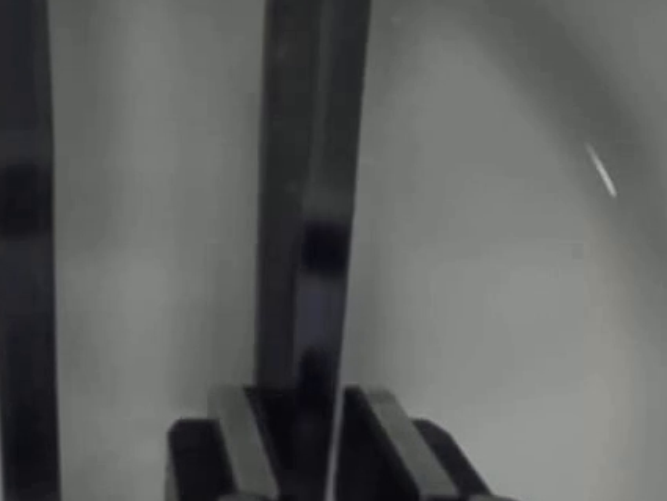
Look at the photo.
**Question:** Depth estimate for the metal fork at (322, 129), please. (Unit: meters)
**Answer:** The camera is 0.165 m from the metal fork at (322, 129).

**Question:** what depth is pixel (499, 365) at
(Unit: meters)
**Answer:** The depth is 0.186 m.

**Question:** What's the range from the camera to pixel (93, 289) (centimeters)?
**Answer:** It's roughly 17.3 cm from the lens.

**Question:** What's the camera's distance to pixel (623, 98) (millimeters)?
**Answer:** It's about 182 mm away.

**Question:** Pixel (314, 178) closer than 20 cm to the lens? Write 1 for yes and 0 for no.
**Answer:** 1

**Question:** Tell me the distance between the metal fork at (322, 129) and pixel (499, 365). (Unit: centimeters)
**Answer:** It's about 5.1 cm.

